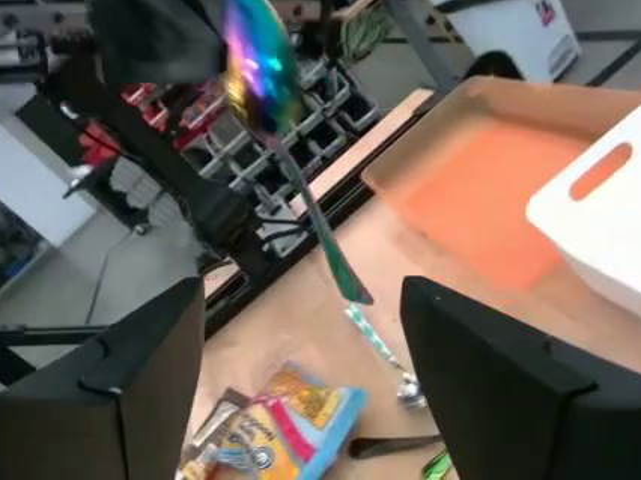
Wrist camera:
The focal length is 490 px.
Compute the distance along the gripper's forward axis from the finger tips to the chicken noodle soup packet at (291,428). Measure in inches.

About 9.1 in

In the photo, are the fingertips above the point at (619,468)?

Yes

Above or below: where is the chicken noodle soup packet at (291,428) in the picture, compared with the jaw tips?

Below

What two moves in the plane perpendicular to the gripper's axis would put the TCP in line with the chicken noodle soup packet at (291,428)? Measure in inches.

Right: 0.8 in / down: 10.6 in

